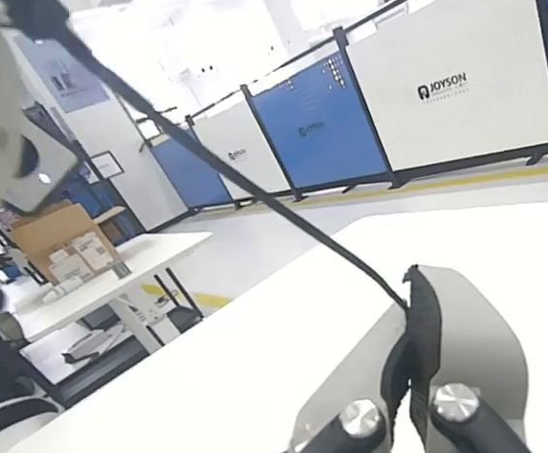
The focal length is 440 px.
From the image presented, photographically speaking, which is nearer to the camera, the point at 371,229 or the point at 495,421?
the point at 495,421

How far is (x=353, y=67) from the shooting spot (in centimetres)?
257.0

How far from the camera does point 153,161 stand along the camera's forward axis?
4487 mm

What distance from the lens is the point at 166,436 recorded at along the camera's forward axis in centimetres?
40.7

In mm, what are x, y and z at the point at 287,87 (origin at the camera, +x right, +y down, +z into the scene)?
(132, -849, 3044)

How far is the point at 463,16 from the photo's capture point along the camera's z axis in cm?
194.4

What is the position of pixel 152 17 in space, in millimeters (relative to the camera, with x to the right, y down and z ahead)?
(-994, -1970, 5358)

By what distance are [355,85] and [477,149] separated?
0.806m

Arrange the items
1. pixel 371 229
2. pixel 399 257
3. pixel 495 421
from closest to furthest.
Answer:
pixel 495 421, pixel 399 257, pixel 371 229

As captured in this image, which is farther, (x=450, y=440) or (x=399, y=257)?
(x=399, y=257)

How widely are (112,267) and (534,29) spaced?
1.988 meters

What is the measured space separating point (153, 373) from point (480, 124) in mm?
2060

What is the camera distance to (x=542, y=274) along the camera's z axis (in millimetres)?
323

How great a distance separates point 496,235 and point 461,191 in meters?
1.800

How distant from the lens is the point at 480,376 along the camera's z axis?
0.286ft

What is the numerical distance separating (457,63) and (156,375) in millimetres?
2058

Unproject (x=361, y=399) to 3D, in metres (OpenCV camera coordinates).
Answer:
(0.017, 0.034, 0.083)

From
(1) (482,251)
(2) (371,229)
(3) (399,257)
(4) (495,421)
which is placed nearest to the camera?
(4) (495,421)

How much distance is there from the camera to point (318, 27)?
5.417 m

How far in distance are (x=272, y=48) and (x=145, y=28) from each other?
1.166 meters

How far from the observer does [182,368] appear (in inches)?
20.11

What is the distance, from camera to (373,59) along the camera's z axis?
243.9cm
